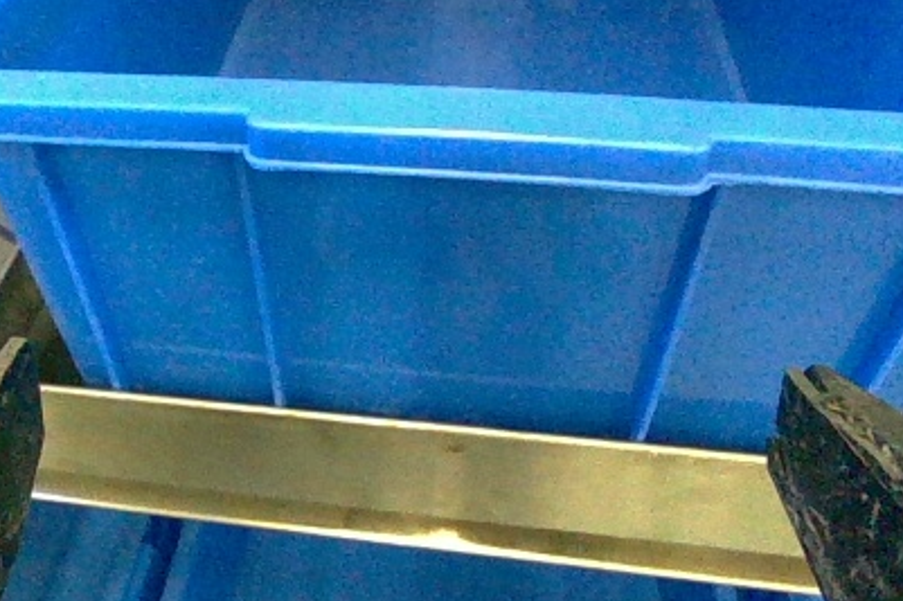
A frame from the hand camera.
> Distance the end effector must still advance to draw level with the metal bar at [300, 476]? Give it in cm.
Approximately 17.0 centimeters
> What horizontal-and-vertical displacement aligns the gripper with the metal bar at [300, 476]? Give it in cm.
2.2 centimeters left and 20.2 centimeters down
